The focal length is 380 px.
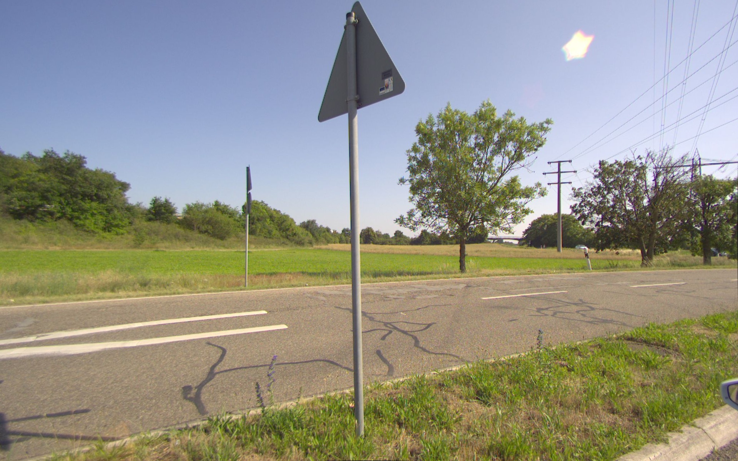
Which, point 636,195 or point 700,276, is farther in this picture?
point 636,195

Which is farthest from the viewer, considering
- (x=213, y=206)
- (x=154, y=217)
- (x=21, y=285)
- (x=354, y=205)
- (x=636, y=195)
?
(x=213, y=206)

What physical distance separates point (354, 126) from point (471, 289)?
7993 mm

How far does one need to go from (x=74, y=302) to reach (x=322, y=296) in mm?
4854

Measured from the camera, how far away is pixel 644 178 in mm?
24205

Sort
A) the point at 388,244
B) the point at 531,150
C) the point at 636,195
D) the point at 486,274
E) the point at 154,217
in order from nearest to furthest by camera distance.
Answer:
the point at 486,274 < the point at 531,150 < the point at 636,195 < the point at 154,217 < the point at 388,244

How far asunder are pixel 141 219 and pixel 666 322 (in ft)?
202

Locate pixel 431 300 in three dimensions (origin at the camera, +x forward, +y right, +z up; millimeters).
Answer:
(8157, 1282, -1405)

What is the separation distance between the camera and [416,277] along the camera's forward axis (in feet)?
39.0

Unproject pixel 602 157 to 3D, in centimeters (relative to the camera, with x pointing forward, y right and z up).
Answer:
(2398, 1458, 462)

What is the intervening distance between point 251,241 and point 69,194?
24503 mm

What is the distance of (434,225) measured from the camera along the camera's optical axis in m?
16.8

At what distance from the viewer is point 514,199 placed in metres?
16.5

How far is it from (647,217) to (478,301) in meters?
19.2

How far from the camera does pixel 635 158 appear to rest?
21.5 meters

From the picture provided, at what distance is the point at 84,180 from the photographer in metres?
45.3

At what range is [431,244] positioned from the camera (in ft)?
255

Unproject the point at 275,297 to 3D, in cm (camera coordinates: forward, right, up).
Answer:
(836, -213, -136)

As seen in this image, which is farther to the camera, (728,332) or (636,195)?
(636,195)

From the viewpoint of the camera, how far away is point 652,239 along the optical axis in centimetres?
2333

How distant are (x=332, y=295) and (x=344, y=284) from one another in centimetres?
183

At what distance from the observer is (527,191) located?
16.5 metres

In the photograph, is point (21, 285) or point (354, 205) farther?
point (21, 285)
